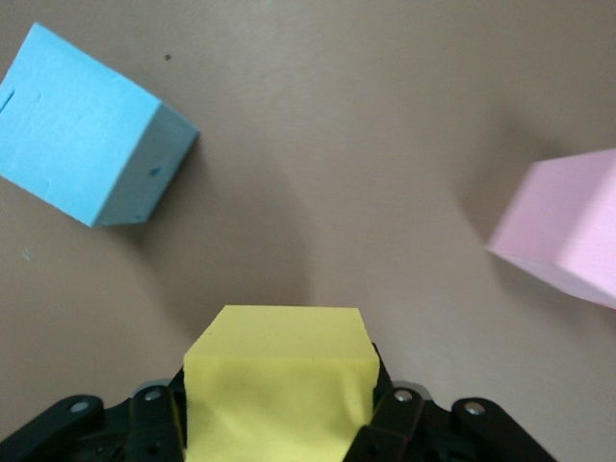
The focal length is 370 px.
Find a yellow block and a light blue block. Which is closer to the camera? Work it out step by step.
Yellow block: pixel (277, 385), depth ≈ 11.3 cm
Light blue block: pixel (91, 125), depth ≈ 15.0 cm
Depths: 11.3 < 15.0
Closer: yellow block
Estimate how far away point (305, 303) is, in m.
0.221
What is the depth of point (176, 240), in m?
0.214
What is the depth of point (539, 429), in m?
0.234
